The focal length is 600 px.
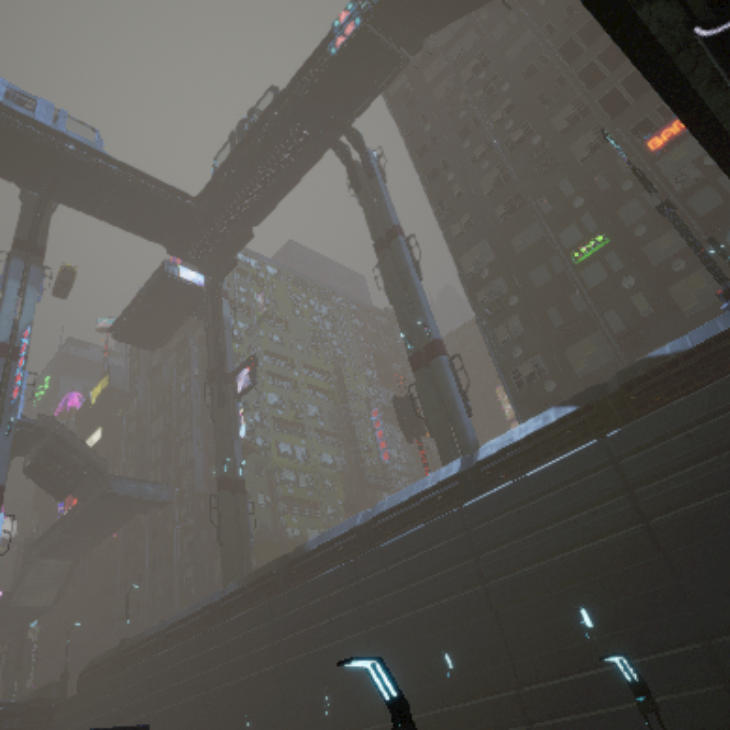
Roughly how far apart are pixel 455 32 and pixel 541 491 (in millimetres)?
40194

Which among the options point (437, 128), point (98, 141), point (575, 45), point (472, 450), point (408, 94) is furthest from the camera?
point (408, 94)

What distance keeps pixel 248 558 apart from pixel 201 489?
63.2 feet

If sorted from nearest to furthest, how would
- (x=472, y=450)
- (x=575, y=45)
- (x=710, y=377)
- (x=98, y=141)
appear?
(x=710, y=377)
(x=472, y=450)
(x=575, y=45)
(x=98, y=141)

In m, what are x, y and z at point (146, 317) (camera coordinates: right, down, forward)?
(-20.67, -4.58, 54.24)

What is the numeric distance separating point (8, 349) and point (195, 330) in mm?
34378

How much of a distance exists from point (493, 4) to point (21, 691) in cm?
7743

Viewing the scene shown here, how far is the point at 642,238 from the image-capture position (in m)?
33.7

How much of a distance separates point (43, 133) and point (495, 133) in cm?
3092

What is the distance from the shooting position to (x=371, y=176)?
40.3m

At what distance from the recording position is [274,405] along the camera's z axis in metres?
66.4

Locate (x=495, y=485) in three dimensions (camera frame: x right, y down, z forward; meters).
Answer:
(4.69, 4.38, 23.50)

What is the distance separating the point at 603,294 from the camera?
32831 millimetres

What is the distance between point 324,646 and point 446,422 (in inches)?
465

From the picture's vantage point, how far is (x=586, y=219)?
34789 mm

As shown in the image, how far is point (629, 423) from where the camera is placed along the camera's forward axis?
798 inches

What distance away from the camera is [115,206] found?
43.2 metres

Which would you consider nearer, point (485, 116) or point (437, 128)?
point (485, 116)

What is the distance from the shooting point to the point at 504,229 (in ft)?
133

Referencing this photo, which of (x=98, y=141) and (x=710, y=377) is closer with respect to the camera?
(x=710, y=377)

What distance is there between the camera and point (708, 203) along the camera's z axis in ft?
99.8

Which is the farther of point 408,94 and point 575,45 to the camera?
point 408,94

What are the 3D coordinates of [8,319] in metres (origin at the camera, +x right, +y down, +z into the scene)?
(-22.54, -2.91, 35.35)
